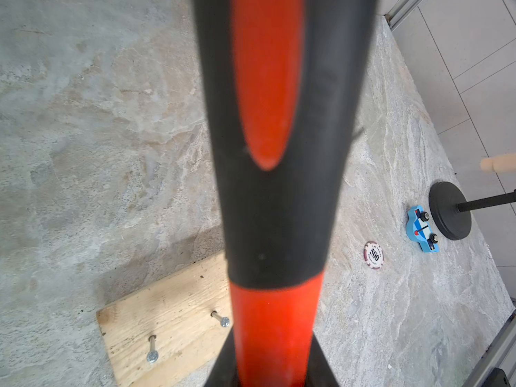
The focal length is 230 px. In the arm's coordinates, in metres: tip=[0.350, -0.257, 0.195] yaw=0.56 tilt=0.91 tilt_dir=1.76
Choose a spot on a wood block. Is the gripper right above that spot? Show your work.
Wood block: pixel (165, 317)
Going straight down, the gripper lands at: (208, 299)
Offset right in the picture ≈ -0.035 m
Offset up in the picture ≈ -0.012 m
Picture right, in the arm's axes = (cos(yaw), sin(yaw)) = (cos(0.56), sin(0.56)) = (0.847, 0.531)
Picture up, in the arm's axes = (-sin(yaw), cos(yaw)) = (-0.531, 0.847)
Move = offset right * picture right + offset up * picture up = -0.035 * (0.847, 0.531) + (-0.012) * (-0.531, 0.847) = (-0.023, -0.029) m
New position = tip + move = (0.350, -0.257) + (-0.023, -0.029) = (0.327, -0.286) m
Distance to move = sqrt((-0.023)^2 + (-0.029)^2) = 0.037 m
Lined up (within 0.02 m)? 0.037 >= 0.02, so no
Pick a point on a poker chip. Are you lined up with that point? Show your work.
Poker chip: pixel (373, 255)
Going straight down, the gripper lands at: (208, 299)
Offset right in the picture ≈ 0.251 m
Offset up in the picture ≈ 0.049 m
Picture right, in the arm's axes = (cos(yaw), sin(yaw)) = (cos(0.56), sin(0.56)) = (0.847, 0.531)
Picture up, in the arm's axes = (-sin(yaw), cos(yaw)) = (-0.531, 0.847)
Move = offset right * picture right + offset up * picture up = 0.251 * (0.847, 0.531) + 0.049 * (-0.531, 0.847) = (0.187, 0.175) m
New position = tip + move = (0.350, -0.257) + (0.187, 0.175) = (0.537, -0.082) m
Distance to move = sqrt(0.187^2 + 0.175^2) = 0.256 m
Lined up (within 0.02 m)? 0.256 >= 0.02, so no
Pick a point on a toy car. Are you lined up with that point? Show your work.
Toy car: pixel (420, 229)
Going straight down, the gripper lands at: (208, 299)
Offset right in the picture ≈ 0.354 m
Offset up in the picture ≈ 0.092 m
Picture right, in the arm's axes = (cos(yaw), sin(yaw)) = (cos(0.56), sin(0.56)) = (0.847, 0.531)
Picture up, in the arm's axes = (-sin(yaw), cos(yaw)) = (-0.531, 0.847)
Move = offset right * picture right + offset up * picture up = 0.354 * (0.847, 0.531) + 0.092 * (-0.531, 0.847) = (0.251, 0.266) m
New position = tip + move = (0.350, -0.257) + (0.251, 0.266) = (0.601, 0.009) m
Distance to move = sqrt(0.251^2 + 0.266^2) = 0.366 m
Lined up (within 0.02 m)? 0.366 >= 0.02, so no
